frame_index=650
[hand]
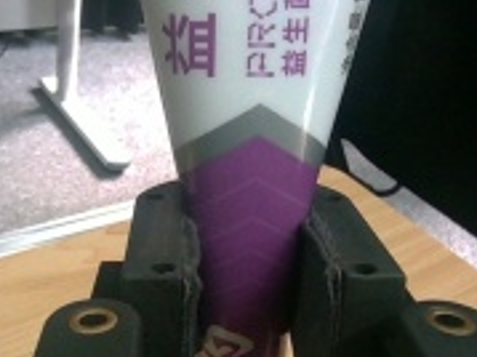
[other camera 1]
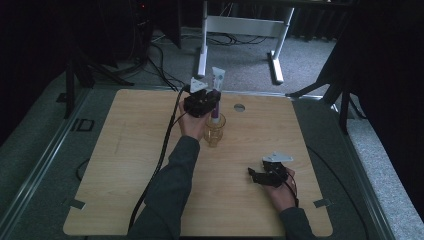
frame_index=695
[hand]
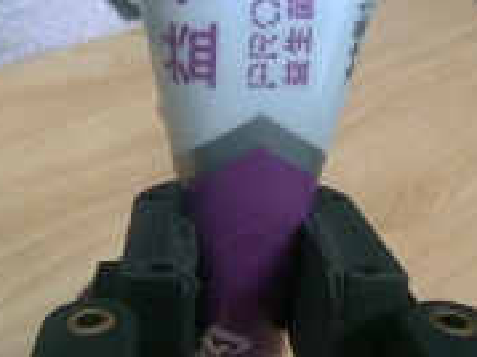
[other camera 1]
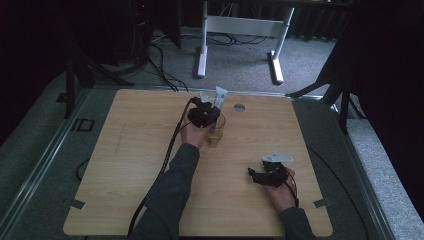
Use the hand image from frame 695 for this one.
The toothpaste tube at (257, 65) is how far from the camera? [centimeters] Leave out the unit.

7.8

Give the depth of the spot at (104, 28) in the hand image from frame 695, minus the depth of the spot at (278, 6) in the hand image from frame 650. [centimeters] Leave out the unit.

127.2

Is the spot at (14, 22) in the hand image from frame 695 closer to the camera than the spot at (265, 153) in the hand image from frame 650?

no

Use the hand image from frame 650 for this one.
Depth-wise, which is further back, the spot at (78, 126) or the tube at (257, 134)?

spot at (78, 126)

